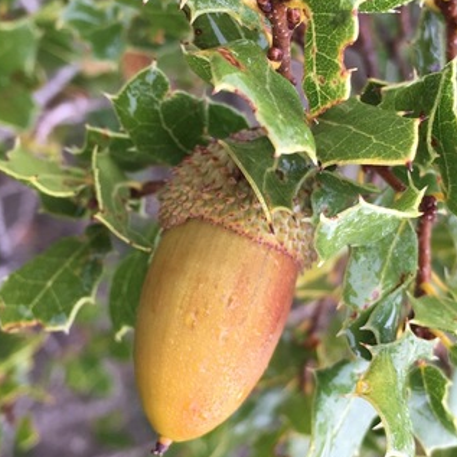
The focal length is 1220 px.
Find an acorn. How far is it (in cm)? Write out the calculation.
Position in the image: (212, 296)
Edge pixels: (160, 451), (224, 146)
Span in the image = √((224 - 160)² + (451 - 146)²) = 312 px
Physical span ≈ 3.0 cm
Depth = focal length · physical span / span in the image = 1220 · 3.0 / 312 = 11.7 cm
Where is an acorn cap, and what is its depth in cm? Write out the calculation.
Position in the image: (232, 205)
Edge pixels: (172, 175), (313, 245)
Span in the image = √((313 - 172)² + (245 - 175)²) = 157 px
Physical span ≈ 1.5 cm
Depth = focal length · physical span / span in the image = 1220 · 1.5 / 157 = 11.7 cm
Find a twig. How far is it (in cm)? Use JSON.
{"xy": [281, 12], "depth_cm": 10.8}
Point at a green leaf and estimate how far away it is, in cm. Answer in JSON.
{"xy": [332, 436], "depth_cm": 12.1}
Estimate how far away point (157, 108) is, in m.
0.124
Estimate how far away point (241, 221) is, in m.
0.116
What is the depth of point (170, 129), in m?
0.125
